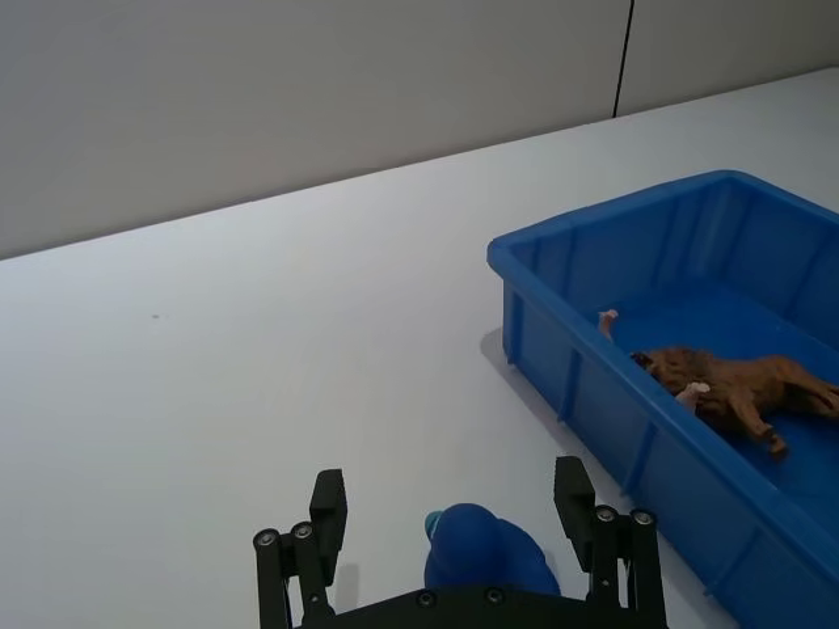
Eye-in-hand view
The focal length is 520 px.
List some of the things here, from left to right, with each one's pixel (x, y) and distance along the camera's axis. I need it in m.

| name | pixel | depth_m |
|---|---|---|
| blue plastic bin | [725, 264] | 0.320 |
| brown lion figurine | [729, 396] | 0.223 |

